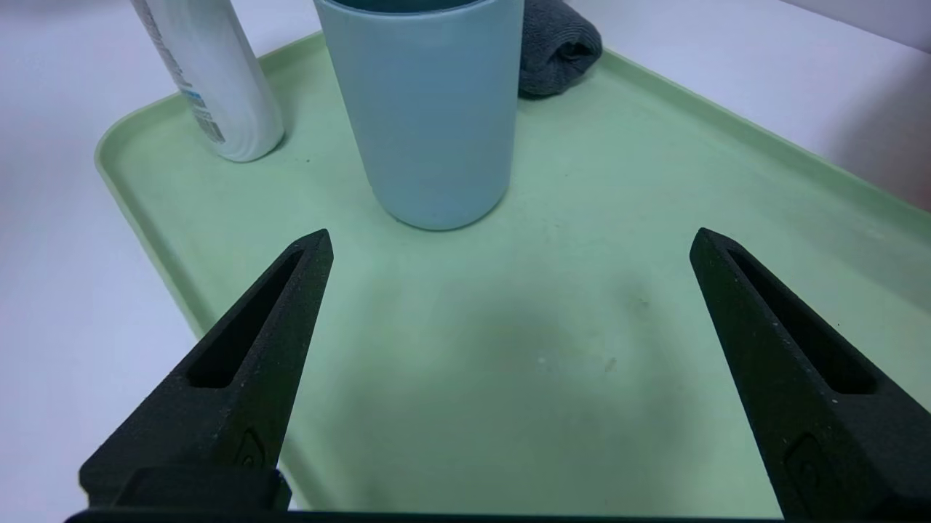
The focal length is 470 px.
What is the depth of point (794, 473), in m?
0.077
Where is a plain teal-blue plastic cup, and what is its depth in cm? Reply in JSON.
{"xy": [425, 53], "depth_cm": 14.0}
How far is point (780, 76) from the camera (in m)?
0.294
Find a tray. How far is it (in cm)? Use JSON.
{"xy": [518, 386], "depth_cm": 17.9}
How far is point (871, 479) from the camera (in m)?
0.062
